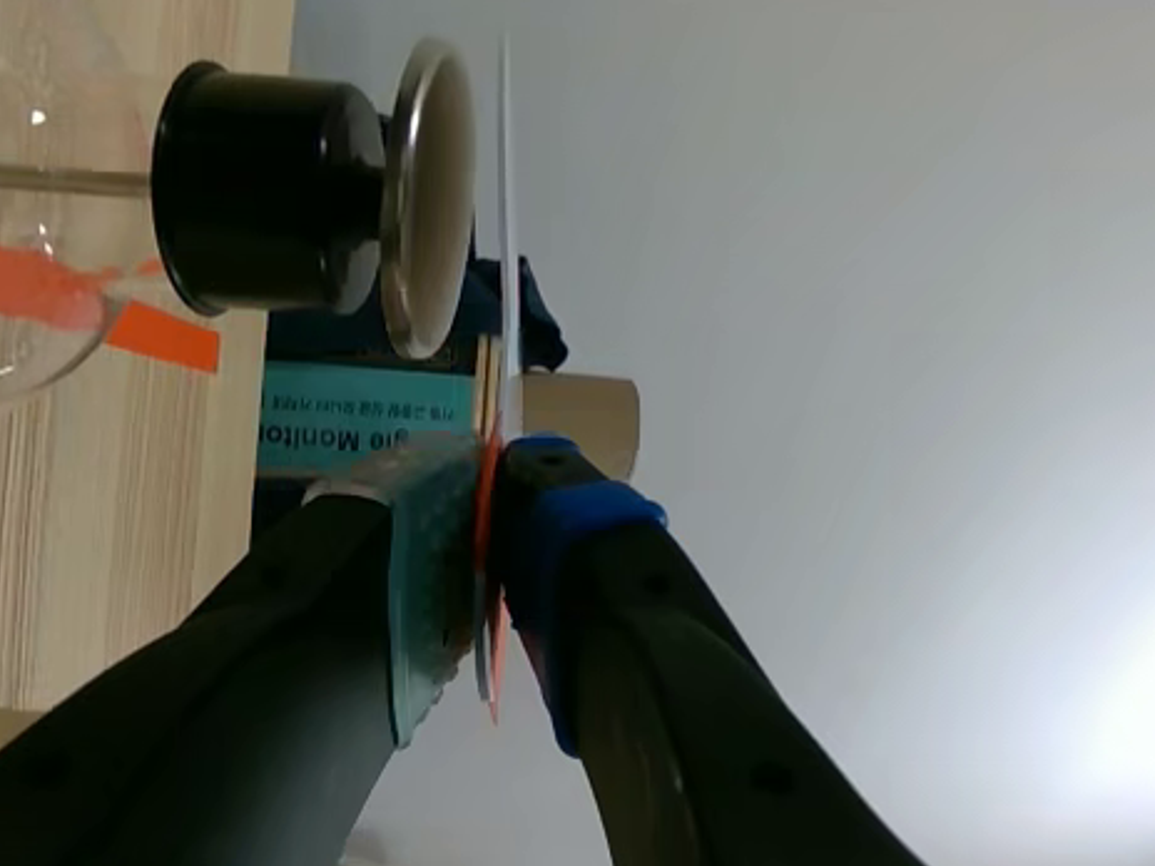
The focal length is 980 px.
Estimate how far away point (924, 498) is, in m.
1.273
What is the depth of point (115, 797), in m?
0.062
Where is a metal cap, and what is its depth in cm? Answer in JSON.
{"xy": [429, 187], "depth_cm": 15.0}
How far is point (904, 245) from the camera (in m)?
1.048
